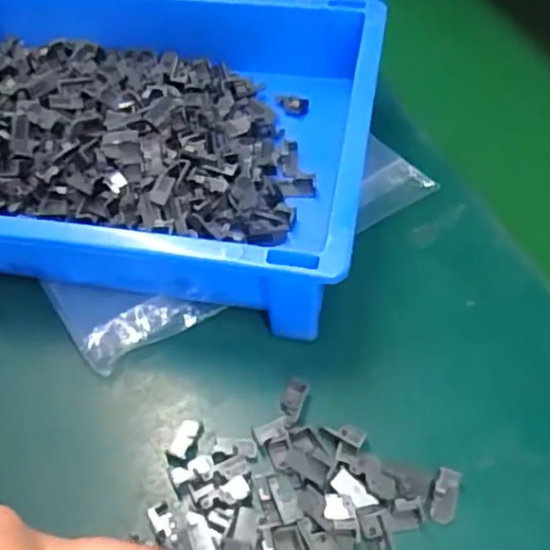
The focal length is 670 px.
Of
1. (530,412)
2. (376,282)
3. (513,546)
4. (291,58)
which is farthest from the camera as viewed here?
(291,58)

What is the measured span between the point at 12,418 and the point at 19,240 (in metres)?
0.088

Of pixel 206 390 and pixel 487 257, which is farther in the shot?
pixel 487 257

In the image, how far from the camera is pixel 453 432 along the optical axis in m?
0.324

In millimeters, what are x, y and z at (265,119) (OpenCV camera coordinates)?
(-7, -97, 411)

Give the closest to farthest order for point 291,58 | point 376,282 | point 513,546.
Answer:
point 513,546 < point 376,282 < point 291,58

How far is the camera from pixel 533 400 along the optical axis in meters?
0.332

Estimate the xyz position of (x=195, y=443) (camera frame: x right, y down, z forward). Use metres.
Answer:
(-0.039, 0.079, 0.318)

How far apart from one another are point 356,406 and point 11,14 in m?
0.353

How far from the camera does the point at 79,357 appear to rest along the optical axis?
1.129ft

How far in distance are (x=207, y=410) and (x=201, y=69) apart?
0.226 m

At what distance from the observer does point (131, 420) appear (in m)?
0.328

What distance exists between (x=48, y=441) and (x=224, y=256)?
12.6 centimetres

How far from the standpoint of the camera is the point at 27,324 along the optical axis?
0.356 meters

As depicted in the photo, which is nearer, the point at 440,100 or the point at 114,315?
the point at 114,315

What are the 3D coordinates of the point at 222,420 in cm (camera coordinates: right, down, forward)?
(-2.7, 7.1, 33.0)

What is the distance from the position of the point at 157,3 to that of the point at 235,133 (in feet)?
0.354

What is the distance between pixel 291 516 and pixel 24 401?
5.62 inches

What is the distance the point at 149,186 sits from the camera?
1.186ft

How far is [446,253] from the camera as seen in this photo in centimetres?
38.8

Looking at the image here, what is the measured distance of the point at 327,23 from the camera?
0.415m

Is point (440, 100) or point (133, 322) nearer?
point (133, 322)

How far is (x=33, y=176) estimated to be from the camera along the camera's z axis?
37.8 centimetres
